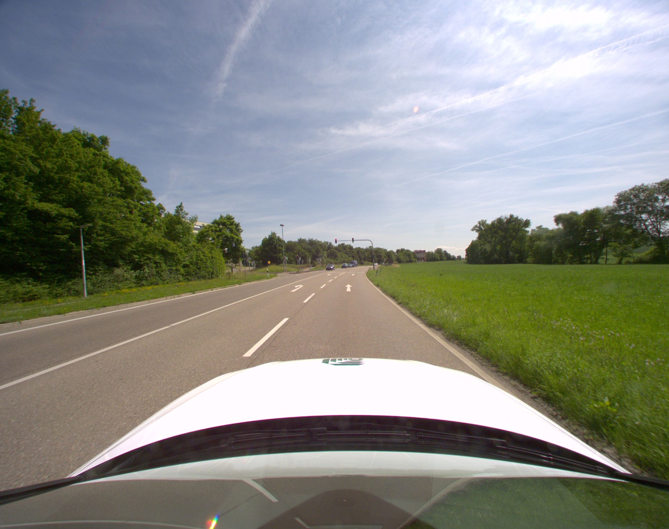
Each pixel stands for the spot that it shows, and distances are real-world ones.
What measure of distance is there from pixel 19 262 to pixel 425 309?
20.0m

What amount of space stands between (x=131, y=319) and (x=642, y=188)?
95947 mm

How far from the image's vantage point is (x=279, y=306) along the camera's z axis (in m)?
9.27

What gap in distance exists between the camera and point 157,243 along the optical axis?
2136 centimetres

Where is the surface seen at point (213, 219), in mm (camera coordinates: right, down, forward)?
(-18562, -6412, 37076)

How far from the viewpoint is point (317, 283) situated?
20.2m

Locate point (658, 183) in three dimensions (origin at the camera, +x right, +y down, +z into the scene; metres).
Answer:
(73.07, -17.90, 57.32)

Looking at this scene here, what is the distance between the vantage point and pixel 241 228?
40.0 metres

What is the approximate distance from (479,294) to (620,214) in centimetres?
8703

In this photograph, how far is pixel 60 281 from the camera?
14.7 m

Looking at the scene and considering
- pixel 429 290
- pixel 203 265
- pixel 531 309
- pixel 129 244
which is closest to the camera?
pixel 531 309

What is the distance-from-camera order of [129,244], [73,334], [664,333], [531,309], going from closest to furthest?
[664,333], [73,334], [531,309], [129,244]

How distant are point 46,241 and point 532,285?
24.8 m

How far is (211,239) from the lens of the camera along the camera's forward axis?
35768 mm

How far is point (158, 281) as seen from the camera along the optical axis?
71.4 ft

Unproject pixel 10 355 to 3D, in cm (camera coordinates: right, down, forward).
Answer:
(-589, 163, 449)

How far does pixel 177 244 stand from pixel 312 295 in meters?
18.7

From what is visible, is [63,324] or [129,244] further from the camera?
[129,244]

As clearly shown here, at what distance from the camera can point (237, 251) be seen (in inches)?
1527

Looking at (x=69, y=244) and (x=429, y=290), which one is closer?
(x=429, y=290)

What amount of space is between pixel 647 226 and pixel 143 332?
92.8m

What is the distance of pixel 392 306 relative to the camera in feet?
29.2

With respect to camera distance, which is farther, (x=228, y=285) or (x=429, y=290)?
(x=228, y=285)
